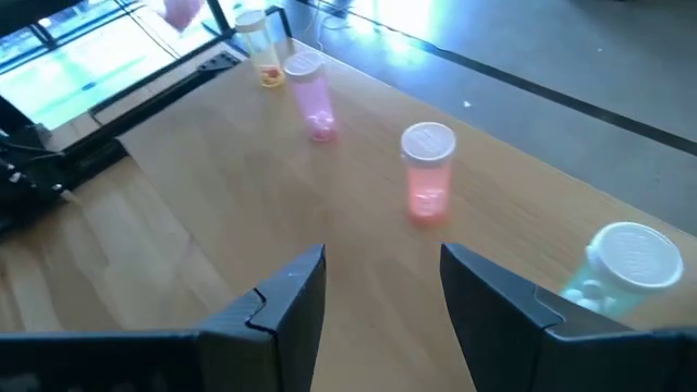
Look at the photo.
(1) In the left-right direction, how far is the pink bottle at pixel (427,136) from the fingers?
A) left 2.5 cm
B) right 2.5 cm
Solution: B) right 2.5 cm
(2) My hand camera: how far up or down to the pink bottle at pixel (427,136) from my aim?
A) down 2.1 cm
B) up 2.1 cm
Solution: B) up 2.1 cm
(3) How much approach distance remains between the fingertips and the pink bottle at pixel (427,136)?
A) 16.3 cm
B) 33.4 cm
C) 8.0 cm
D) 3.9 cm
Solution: C) 8.0 cm
